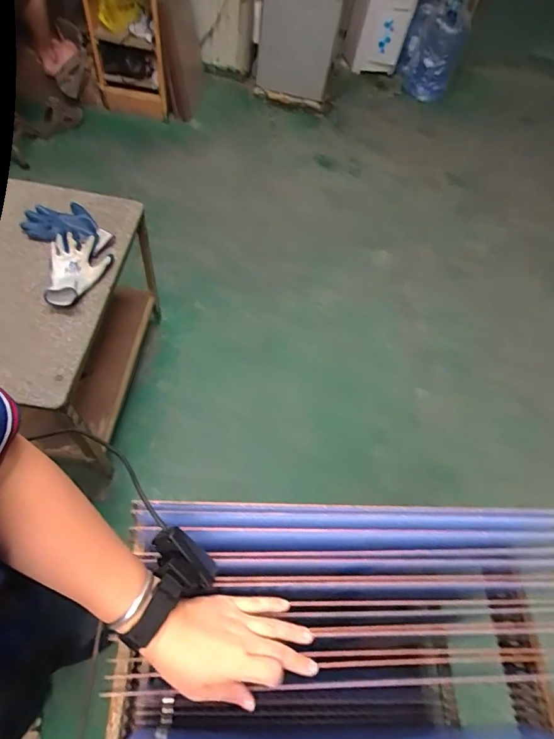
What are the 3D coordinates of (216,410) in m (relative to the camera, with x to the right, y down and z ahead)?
(-0.206, 0.138, 1.499)

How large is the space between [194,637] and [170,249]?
156.2cm

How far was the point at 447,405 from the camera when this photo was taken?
1.58 m

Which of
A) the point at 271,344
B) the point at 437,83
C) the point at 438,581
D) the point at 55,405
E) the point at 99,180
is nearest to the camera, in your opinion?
the point at 438,581

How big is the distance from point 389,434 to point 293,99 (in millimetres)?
1663

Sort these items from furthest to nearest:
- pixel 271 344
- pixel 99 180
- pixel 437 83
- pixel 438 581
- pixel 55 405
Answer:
pixel 437 83, pixel 99 180, pixel 271 344, pixel 55 405, pixel 438 581

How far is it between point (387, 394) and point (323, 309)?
40.8 cm

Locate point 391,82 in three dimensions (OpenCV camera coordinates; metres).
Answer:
(0.602, -1.510, 2.328)

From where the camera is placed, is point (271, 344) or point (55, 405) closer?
point (55, 405)

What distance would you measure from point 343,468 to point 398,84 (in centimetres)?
207.0

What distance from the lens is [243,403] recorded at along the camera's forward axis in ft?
5.04

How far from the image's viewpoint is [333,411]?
1.56 meters

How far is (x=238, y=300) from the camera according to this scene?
1.73 meters

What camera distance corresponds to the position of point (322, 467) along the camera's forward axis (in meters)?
1.45

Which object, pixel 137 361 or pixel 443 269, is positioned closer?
pixel 137 361

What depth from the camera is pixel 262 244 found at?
1.88m

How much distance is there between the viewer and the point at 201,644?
40.6 cm

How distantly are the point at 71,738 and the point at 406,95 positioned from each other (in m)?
2.90

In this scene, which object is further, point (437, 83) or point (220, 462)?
point (437, 83)

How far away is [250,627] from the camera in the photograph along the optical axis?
0.44 metres

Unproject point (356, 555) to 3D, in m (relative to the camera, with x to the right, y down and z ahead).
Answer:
(0.093, 0.220, 0.523)

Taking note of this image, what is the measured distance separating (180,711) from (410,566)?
1.715ft

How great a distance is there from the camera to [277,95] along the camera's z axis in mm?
2130
